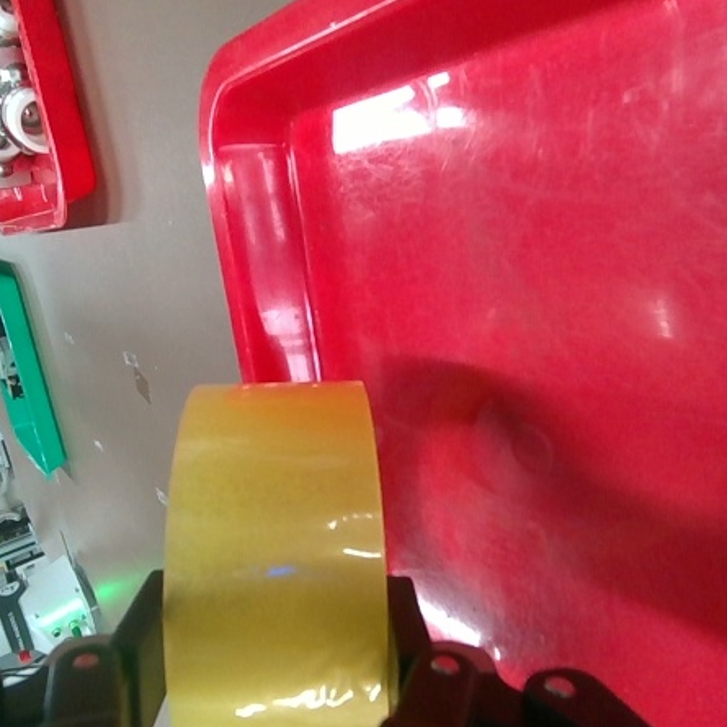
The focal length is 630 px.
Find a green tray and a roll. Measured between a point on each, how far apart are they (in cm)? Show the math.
Green tray: pixel (31, 412), depth ≈ 92.4 cm
Roll: pixel (275, 564), depth ≈ 14.2 cm
Difference in the image plane ≈ 42.2 cm
Depth difference = 92.4 - 14.2 = 78.2 cm
Total distance = sqrt(difference in the image plane^2 + depth difference^2) = sqrt(42.2^2 + 78.2^2) = 88.9 cm
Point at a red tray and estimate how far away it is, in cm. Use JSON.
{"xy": [539, 211], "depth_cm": 16.8}
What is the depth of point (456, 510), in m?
0.233
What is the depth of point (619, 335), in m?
0.160
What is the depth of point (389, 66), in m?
0.184
